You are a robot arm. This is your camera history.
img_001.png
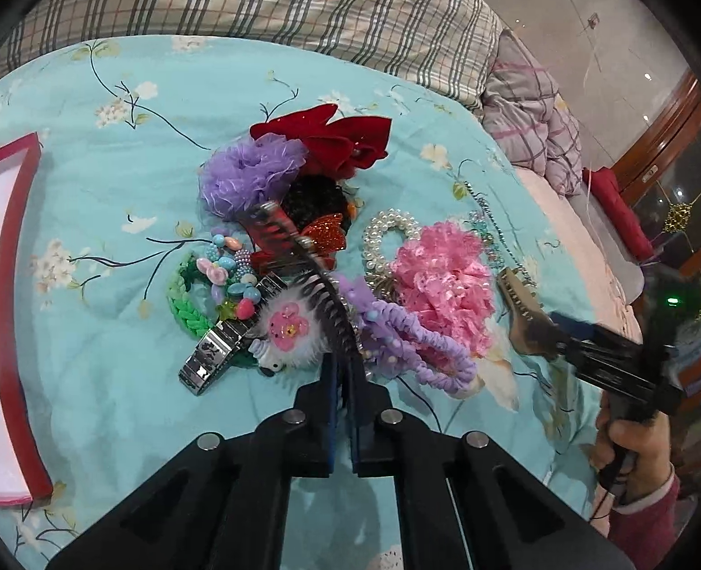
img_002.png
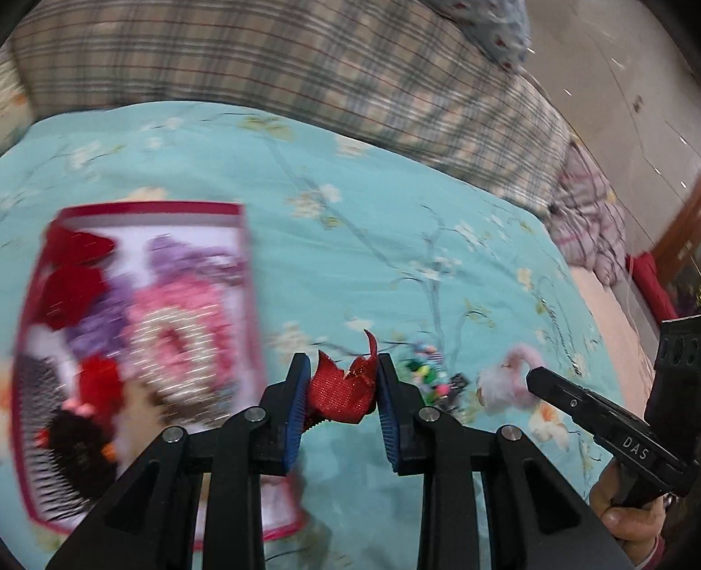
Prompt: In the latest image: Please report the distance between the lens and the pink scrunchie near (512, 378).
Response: Roughly 6.4in from the viewpoint.

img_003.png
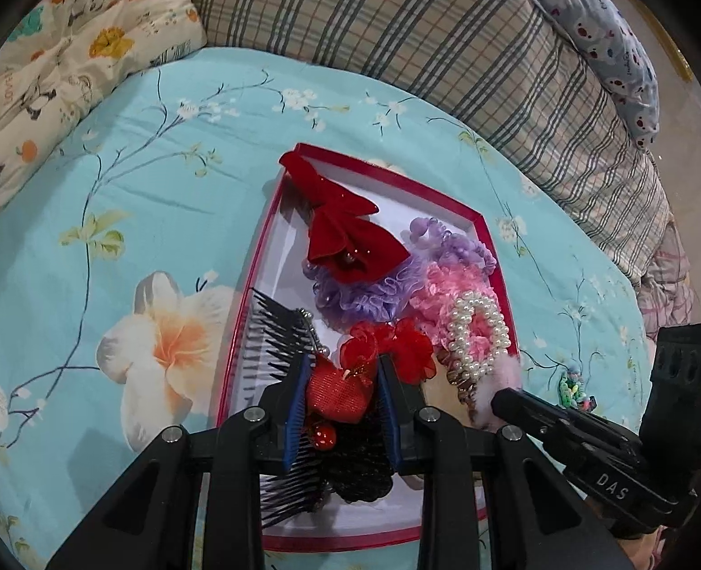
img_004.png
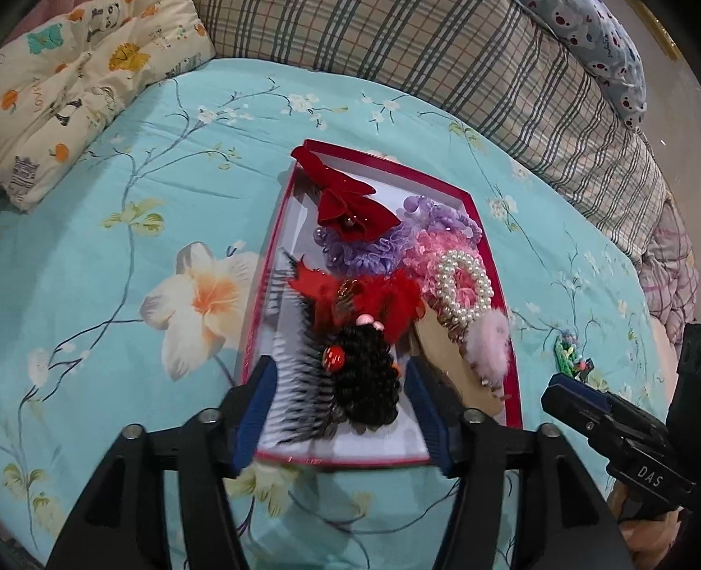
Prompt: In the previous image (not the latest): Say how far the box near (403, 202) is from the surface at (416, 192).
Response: About 0.7in apart.

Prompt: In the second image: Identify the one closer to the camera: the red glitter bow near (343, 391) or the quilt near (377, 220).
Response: The red glitter bow is closer.

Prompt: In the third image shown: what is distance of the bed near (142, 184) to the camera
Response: 6.8in, roughly.

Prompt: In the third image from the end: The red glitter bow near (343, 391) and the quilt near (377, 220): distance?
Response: ~11.3in

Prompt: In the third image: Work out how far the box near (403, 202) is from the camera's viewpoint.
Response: Roughly 10.6in.

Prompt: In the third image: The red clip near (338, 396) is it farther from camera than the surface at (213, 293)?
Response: Nope

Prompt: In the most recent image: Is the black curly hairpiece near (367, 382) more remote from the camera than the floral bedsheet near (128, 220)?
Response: Nope

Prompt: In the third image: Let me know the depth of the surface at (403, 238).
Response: The camera is 9.7in from the surface at (403, 238).

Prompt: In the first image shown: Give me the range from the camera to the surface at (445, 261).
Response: Around 6.7in.

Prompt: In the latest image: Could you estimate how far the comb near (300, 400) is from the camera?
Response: That's 6.1in.

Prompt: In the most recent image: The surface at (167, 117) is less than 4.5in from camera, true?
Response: Nope

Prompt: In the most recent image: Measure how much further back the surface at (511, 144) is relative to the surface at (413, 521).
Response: Something like 11.4in.

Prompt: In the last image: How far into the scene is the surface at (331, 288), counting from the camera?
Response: About 6.7in.

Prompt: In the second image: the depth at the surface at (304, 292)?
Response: 10.6in from the camera.

